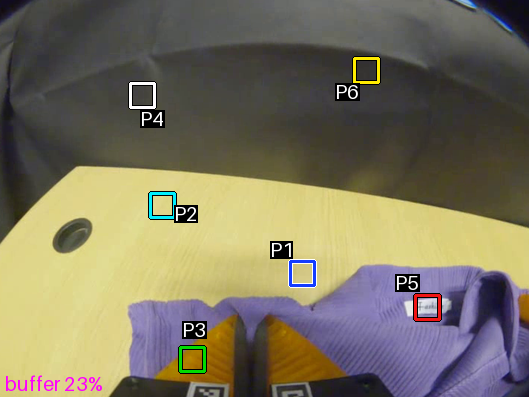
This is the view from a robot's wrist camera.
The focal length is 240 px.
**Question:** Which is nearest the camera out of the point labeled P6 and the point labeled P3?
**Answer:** The point labeled P3, by the look of it.

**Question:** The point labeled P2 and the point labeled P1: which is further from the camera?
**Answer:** The point labeled P2.

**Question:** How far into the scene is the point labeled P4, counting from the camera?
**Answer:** Roughly 11.2 inches from the viewpoint.

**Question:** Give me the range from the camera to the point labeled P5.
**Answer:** Roughly 6.0 inches from the viewpoint.

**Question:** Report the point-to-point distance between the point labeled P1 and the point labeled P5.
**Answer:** Roughly 5.0 inches in a straight line.

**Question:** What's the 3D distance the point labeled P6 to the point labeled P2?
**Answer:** The distance is about 12.0 inches.

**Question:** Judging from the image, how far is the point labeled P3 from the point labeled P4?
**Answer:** Straight line: 14.1 inches.

